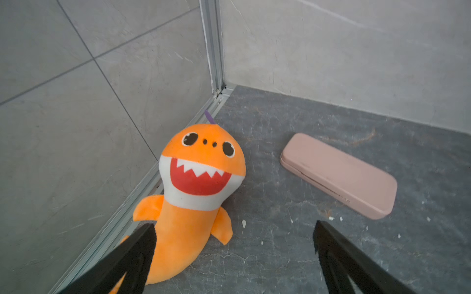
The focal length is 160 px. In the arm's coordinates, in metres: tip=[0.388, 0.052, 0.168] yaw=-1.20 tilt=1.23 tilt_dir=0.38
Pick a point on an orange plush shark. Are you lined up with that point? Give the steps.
Orange plush shark: pixel (201, 165)
Going straight down, the gripper lands at: (237, 274)
Offset right in the picture ~ -0.042 m
Offset up in the picture ~ 0.089 m
Picture right, in the arm's axes = (cos(yaw), sin(yaw)) = (cos(-1.20), sin(-1.20)) = (0.362, -0.932)
Picture up, in the arm's axes = (-sin(yaw), cos(yaw)) = (0.932, 0.362)
Move = offset right * picture right + offset up * picture up = -0.042 * (0.362, -0.932) + 0.089 * (0.932, 0.362) = (0.068, 0.071) m
Target = tip + move = (0.388, 0.052) + (0.068, 0.071) = (0.456, 0.123) m
Length of the move = sqrt(0.068**2 + 0.071**2) = 0.098 m
Lined up (within 0.02 m)? 0.098 >= 0.02, so no
